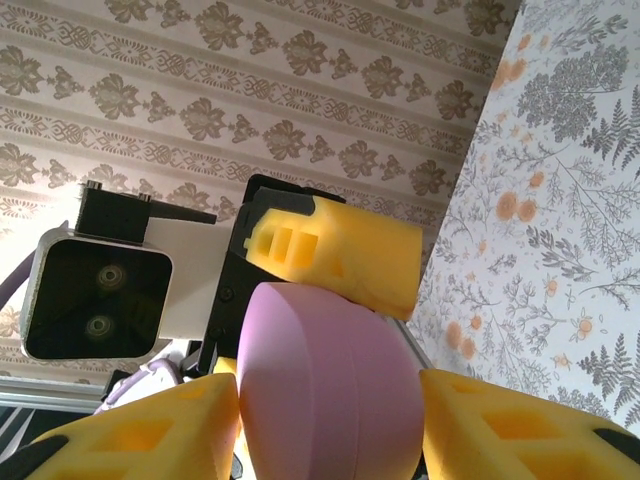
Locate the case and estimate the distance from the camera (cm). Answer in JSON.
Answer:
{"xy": [330, 380], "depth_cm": 7.0}

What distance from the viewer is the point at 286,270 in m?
0.113

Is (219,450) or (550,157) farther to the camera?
(550,157)

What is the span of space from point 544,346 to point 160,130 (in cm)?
61.9

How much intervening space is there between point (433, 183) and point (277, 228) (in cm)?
65.6

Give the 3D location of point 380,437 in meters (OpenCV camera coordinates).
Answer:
(0.010, 0.035, 0.069)

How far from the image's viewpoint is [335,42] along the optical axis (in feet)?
2.058

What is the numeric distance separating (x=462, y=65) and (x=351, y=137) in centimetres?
22.7

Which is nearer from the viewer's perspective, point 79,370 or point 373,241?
point 373,241

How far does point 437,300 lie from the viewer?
0.642 m

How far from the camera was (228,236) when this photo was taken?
0.170 meters

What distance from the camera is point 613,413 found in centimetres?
33.4

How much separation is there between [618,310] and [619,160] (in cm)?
14.5

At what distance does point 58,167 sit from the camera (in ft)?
2.050

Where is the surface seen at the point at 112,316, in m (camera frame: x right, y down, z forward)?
(-0.073, 0.027, 0.135)

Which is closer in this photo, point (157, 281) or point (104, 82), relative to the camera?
point (157, 281)

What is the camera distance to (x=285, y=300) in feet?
0.284

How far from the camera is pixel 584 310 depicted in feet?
1.247
